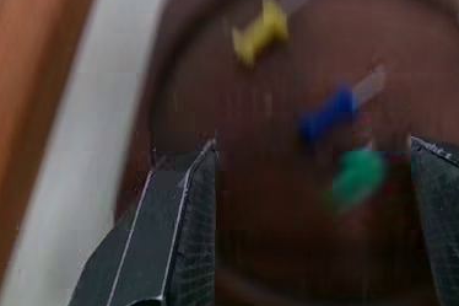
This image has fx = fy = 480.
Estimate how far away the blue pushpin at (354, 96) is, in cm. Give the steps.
Real size ~ 2.5 cm
Edges: (302, 139), (385, 73)
Apparent size = sqrt((385 - 302)**2 + (139 - 73)**2) = 106 px
Depth = focal length * real size / apparent size = 480 * 2.5 / 106 = 11.3 cm
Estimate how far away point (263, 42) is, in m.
0.116
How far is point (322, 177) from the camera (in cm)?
10.3
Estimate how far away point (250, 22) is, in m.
0.118
